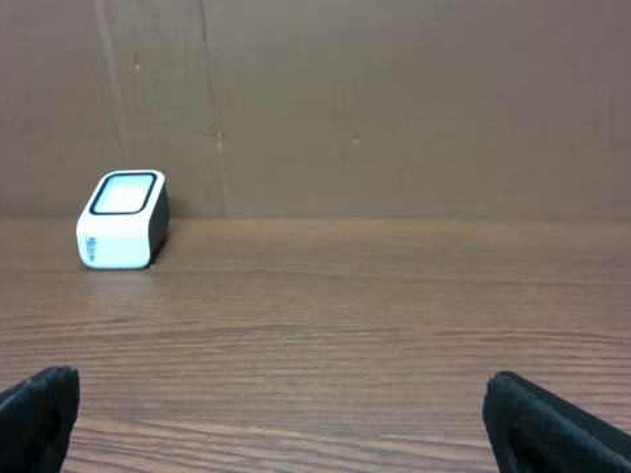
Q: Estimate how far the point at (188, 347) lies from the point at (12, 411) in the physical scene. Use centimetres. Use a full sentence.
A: The point at (188, 347) lies at a distance from the point at (12, 411) of about 32.2 cm.
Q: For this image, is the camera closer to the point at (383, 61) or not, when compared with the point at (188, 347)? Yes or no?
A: no
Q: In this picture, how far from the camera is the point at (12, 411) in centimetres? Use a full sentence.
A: The estimated depth of the point at (12, 411) from the camera is 7.0 cm.
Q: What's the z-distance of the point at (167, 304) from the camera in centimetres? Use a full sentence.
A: The camera's distance to the point at (167, 304) comes out to 43.7 cm.
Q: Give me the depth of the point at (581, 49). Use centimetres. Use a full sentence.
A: In camera coordinates, the point at (581, 49) has a depth of 52.2 cm.
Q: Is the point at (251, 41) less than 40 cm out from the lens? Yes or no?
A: no
